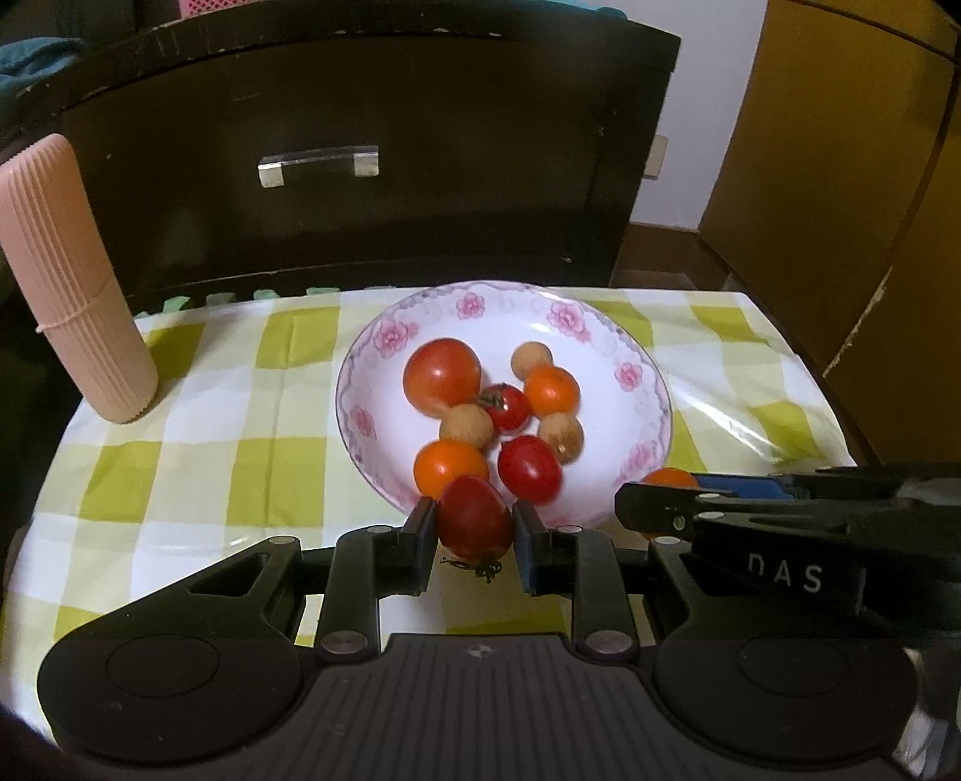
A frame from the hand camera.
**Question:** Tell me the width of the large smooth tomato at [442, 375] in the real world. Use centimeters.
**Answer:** The large smooth tomato at [442, 375]: about 4.4 centimeters.

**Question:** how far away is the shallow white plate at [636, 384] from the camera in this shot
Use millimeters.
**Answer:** About 261 millimeters from the camera.

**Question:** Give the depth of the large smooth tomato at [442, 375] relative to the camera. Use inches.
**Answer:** The depth is 9.1 inches.

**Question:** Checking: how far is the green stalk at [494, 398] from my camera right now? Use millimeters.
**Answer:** I'd say 235 millimeters.

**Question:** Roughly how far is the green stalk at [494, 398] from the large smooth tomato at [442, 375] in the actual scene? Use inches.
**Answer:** Looks like 1.1 inches.

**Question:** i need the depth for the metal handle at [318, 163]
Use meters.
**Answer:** It's 0.279 meters away.

